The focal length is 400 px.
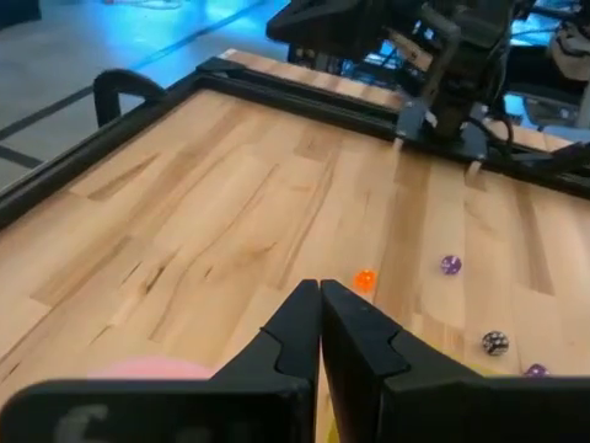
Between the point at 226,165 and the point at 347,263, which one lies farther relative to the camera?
the point at 226,165

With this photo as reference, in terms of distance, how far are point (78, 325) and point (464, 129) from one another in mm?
528

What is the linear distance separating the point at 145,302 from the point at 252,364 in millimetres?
275

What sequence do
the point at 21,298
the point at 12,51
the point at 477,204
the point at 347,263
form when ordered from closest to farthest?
the point at 21,298, the point at 347,263, the point at 477,204, the point at 12,51

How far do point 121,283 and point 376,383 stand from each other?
302mm

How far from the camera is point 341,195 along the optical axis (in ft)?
1.502

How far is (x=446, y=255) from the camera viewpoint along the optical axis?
0.406 m

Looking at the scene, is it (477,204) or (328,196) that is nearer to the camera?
(328,196)

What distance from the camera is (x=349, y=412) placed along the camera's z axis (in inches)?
3.01

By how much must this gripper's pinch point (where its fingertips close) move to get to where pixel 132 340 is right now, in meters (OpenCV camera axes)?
(-0.126, 0.066, 0.174)

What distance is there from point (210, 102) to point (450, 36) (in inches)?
15.08

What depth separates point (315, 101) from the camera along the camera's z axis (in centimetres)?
59.5

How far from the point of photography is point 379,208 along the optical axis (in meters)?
0.448

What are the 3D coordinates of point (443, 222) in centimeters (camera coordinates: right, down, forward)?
(16.5, 0.1, 44.8)

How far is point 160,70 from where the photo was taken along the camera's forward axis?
2.703 meters

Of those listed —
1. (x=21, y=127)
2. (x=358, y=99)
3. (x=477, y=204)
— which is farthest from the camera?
(x=21, y=127)

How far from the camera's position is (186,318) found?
0.305 metres

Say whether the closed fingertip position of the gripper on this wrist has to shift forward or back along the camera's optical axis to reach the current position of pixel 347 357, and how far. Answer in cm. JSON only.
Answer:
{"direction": "back", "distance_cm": 3.3}

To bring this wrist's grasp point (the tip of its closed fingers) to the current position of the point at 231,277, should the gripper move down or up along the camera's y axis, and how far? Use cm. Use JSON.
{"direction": "down", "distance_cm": 2.8}

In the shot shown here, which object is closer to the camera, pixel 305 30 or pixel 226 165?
pixel 305 30

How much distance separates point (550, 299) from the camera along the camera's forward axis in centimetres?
38.1

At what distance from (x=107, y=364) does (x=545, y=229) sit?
0.475m

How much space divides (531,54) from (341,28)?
1.952 metres

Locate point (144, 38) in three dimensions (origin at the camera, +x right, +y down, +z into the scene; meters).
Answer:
(-1.184, -1.435, 3.093)

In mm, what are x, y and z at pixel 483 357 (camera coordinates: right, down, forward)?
(151, 109, 320)

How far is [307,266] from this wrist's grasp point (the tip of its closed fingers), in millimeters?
257

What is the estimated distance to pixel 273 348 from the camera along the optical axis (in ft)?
0.219
